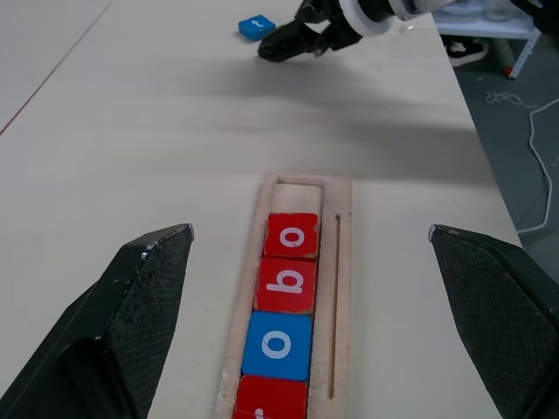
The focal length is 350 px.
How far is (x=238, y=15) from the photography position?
0.370m

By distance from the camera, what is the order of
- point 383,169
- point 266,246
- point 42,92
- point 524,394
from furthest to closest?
1. point 42,92
2. point 383,169
3. point 266,246
4. point 524,394

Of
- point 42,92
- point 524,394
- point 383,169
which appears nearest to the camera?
point 524,394

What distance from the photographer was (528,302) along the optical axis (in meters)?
0.063

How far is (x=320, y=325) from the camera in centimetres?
17.3

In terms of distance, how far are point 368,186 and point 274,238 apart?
0.252 ft

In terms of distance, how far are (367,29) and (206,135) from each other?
0.470 ft

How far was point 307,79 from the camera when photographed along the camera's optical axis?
0.994ft

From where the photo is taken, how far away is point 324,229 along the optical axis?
0.685 ft

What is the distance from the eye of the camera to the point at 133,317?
0.065 metres

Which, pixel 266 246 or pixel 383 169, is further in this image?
pixel 383 169

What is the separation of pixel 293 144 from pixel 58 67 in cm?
23.4

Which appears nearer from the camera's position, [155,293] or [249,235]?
[155,293]

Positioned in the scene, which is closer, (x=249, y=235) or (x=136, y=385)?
(x=136, y=385)

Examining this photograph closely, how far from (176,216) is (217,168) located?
47mm

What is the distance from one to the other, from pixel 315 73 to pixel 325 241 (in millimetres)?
176

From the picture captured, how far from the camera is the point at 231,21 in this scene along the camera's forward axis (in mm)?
364

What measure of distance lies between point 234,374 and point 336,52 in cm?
29.6

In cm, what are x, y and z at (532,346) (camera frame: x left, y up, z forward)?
(-4.6, -2.5, 6.3)

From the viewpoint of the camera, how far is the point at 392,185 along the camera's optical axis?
0.764ft

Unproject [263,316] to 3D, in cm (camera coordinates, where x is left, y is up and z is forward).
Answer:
(0.8, -5.3, 17.4)

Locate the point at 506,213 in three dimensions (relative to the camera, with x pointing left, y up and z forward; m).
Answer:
(-0.145, -0.002, 0.219)

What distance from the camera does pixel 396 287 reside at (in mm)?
189
